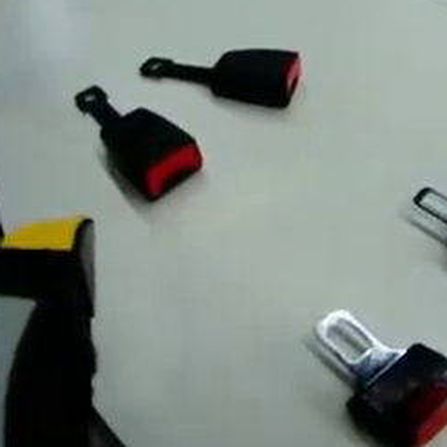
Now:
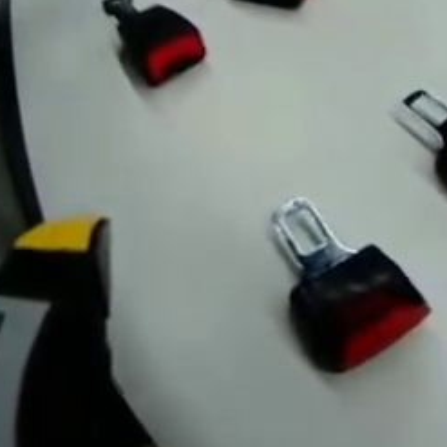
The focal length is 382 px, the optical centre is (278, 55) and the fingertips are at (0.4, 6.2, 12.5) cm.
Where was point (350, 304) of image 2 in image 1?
[413, 401]
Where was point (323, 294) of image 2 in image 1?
[386, 397]
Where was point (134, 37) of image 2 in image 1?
[123, 147]
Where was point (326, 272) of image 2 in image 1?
[381, 376]
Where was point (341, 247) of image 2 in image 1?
[386, 349]
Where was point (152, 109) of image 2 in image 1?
[154, 226]
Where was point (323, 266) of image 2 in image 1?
[374, 371]
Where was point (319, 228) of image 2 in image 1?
[361, 337]
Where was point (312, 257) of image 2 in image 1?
[361, 364]
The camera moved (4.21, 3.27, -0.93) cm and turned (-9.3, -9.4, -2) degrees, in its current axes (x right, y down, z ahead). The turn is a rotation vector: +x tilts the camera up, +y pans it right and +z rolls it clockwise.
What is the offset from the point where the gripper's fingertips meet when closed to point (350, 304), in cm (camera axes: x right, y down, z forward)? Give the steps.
In image 1: (413, 401)
Lens distortion: too large to triangulate
Depth ≈ 12.5 cm
Right of the camera ≈ 2.8 cm
Down from the camera ≈ 9.8 cm
Offset = (right, down, depth) − fingertips = (2.8, 9.8, 12.5) − (0.4, 6.2, 12.5) = (2.4, 3.6, 0.0) cm
Would closing now pinch that exact spot? no
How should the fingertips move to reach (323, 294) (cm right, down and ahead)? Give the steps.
In image 1: (386, 397)
Lens distortion: too large to triangulate
Depth ≈ 13.1 cm
Right of the camera ≈ 1.8 cm
Down from the camera ≈ 9.6 cm
Offset = (right, down, depth) − fingertips = (1.8, 9.6, 13.1) − (0.4, 6.2, 12.5) = (1.4, 3.4, 0.6) cm
Would closing now pinch that exact spot? no
